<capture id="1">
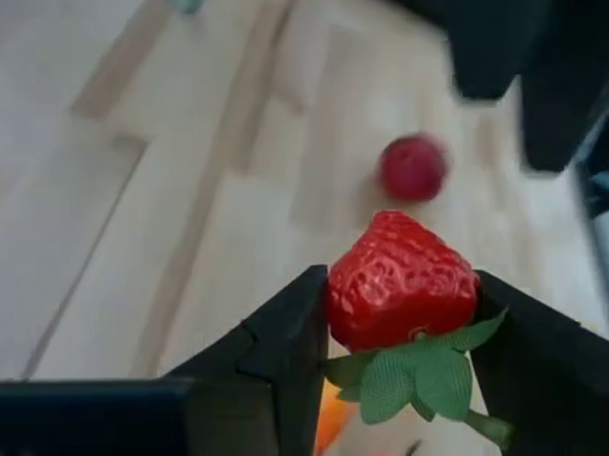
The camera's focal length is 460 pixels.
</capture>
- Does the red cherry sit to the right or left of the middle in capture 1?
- Right
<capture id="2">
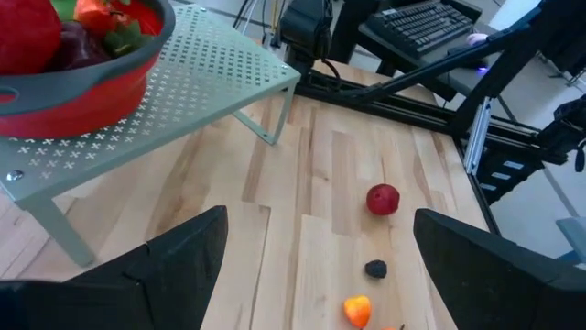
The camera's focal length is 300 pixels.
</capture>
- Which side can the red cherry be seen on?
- Right
